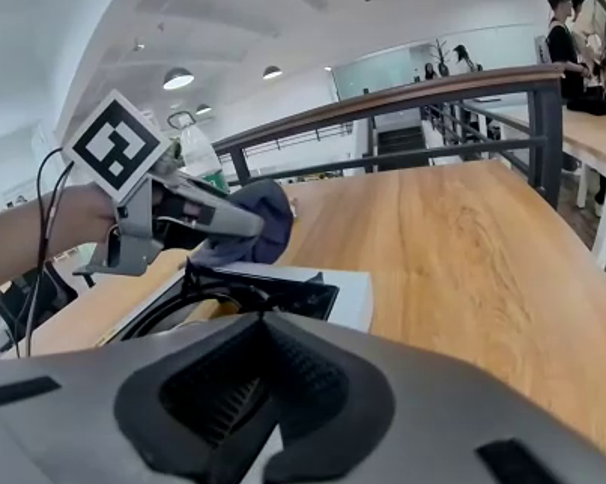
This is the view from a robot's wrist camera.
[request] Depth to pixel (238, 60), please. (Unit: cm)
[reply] Along the camera's viewing axis, pixel (238, 60) is 450.0 centimeters out.
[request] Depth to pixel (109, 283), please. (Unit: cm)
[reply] Along the camera's viewing axis, pixel (109, 283) is 47.6 centimeters out.
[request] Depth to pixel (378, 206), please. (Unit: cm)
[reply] Along the camera's viewing axis, pixel (378, 206) is 49.8 centimeters out.
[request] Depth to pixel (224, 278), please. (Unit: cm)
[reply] Along the camera's viewing axis, pixel (224, 278) is 26.7 centimeters out.
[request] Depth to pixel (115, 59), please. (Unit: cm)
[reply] Along the camera's viewing axis, pixel (115, 59) is 218.6 centimeters out.
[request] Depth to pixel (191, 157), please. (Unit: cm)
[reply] Along the camera's viewing axis, pixel (191, 157) is 48.3 centimeters out.
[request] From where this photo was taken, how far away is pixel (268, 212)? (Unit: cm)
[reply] The range from the camera to pixel (268, 212) is 24.2 centimeters.
